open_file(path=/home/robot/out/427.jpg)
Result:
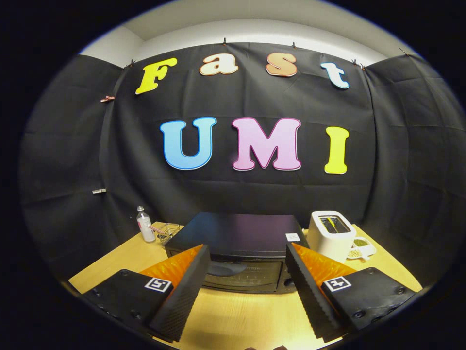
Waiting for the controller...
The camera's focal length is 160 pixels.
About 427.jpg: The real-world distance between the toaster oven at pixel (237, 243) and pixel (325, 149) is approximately 29.2 inches.
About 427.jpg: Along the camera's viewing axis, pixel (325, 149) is 29.9 inches out.
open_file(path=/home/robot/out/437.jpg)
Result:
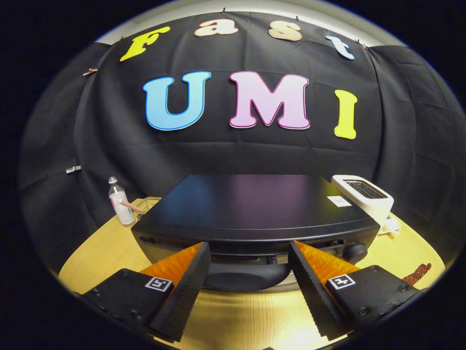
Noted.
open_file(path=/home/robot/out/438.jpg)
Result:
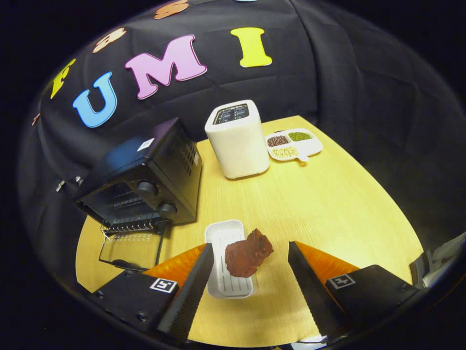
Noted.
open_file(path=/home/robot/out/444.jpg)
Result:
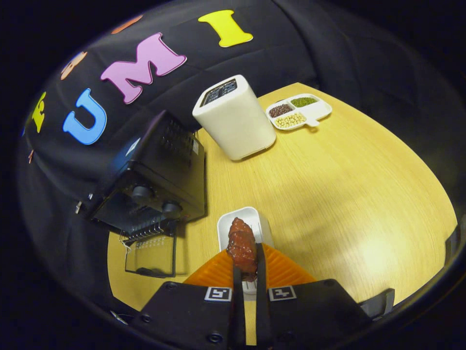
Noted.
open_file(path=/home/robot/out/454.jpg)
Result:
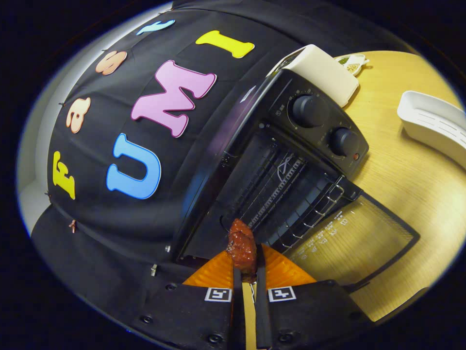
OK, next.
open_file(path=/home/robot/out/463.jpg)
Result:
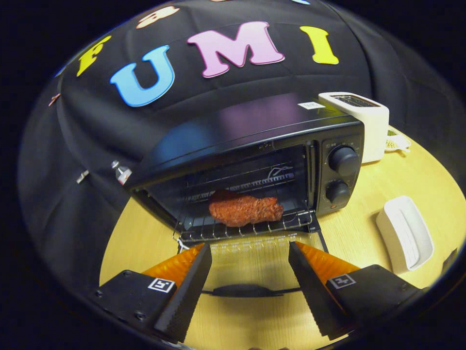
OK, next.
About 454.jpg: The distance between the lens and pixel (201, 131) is 25.8 inches.
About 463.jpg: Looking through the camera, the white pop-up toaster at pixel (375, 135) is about 8.8 inches away.
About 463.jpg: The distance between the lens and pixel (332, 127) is 5.0 inches.
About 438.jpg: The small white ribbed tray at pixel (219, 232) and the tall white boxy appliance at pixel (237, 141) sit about 8.3 inches from each other.
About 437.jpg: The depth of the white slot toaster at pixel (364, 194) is 11.3 inches.
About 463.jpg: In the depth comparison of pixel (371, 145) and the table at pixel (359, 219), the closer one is the table at pixel (359, 219).
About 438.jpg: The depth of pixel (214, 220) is 12.6 inches.
